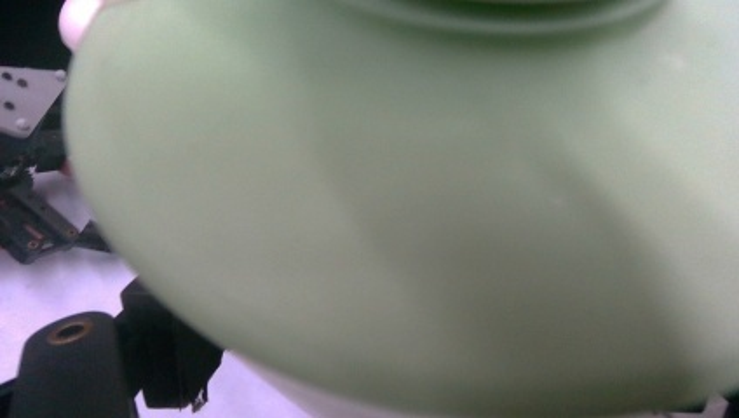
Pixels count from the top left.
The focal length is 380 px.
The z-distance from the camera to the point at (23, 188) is 0.249 metres.
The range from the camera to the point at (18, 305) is 0.266 metres.
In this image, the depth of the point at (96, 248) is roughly 0.270 metres.
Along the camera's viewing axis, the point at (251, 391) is 0.247 metres out.
